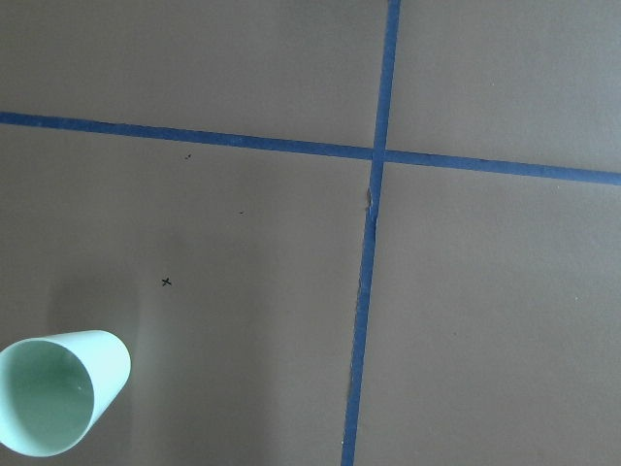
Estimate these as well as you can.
Q: what is distance of point (394,314) to the camera
A: approximately 373 millimetres
Q: Work out how far point (241,396) is from the camera's viewpoint.
A: approximately 371 millimetres
Q: Range to point (204,240)?
A: approximately 375 millimetres
Q: Could you estimate how far point (151,319) is from the camera?
A: approximately 373 millimetres
